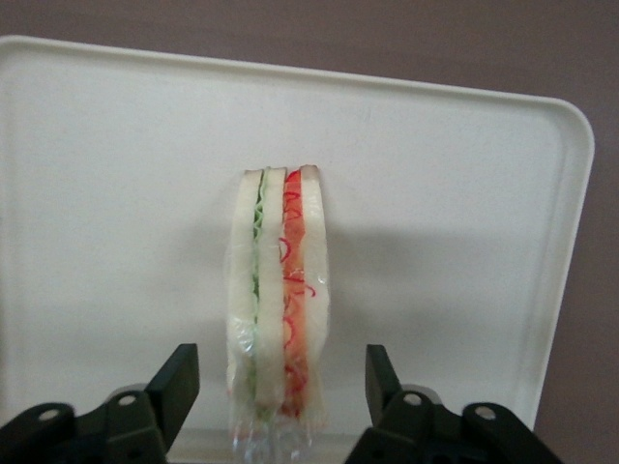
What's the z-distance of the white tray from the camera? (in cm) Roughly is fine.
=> Approximately 25 cm.
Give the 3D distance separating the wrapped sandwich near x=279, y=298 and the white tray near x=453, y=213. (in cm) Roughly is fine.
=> Approximately 14 cm.
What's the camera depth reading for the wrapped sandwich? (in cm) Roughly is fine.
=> Approximately 18 cm.
